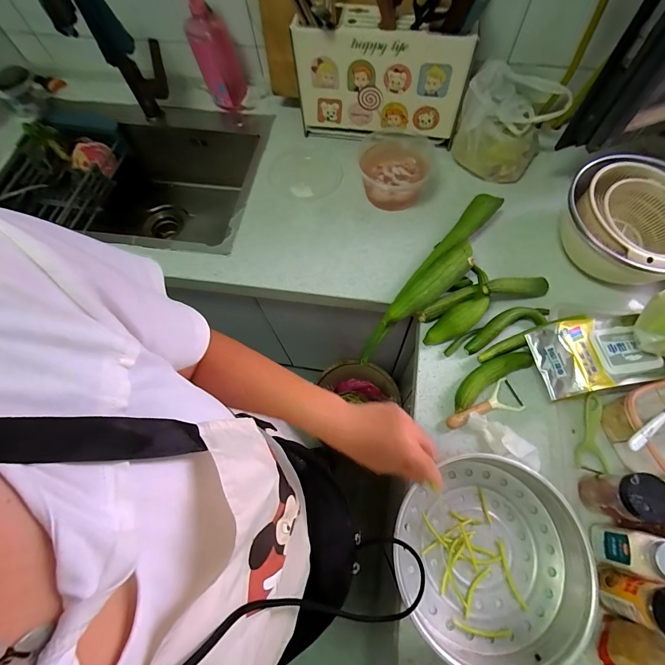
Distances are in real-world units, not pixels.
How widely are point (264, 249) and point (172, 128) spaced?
475 mm

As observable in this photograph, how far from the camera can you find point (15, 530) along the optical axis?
6.21 inches

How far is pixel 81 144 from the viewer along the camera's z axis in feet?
3.035

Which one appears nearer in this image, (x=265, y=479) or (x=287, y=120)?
(x=265, y=479)

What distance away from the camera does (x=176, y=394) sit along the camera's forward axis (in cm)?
26.6

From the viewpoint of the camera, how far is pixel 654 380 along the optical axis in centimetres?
49.7

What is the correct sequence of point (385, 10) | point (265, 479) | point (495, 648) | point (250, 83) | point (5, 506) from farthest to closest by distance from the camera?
point (250, 83) > point (385, 10) > point (495, 648) > point (265, 479) > point (5, 506)

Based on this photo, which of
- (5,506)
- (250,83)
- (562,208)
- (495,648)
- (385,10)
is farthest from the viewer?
(250,83)

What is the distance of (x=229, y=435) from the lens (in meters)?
0.276

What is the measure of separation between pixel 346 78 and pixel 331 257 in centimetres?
37.5

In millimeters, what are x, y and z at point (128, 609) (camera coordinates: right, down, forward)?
(-111, 152, 194)

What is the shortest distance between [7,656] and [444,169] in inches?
35.90

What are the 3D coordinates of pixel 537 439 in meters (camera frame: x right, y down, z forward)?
(0.344, 0.178, 0.560)

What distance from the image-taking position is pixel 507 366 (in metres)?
0.577

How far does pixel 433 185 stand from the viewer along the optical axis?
77.1 centimetres

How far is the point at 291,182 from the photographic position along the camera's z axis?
0.819 m

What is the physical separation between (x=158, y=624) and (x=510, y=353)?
1.922 ft

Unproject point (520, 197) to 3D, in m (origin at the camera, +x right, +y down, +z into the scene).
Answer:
(0.430, -0.308, 0.759)

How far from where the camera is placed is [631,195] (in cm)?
62.1

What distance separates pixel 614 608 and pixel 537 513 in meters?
0.131

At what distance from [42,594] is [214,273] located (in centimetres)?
62.1

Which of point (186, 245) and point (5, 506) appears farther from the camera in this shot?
point (186, 245)

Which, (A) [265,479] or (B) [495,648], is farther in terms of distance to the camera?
(B) [495,648]
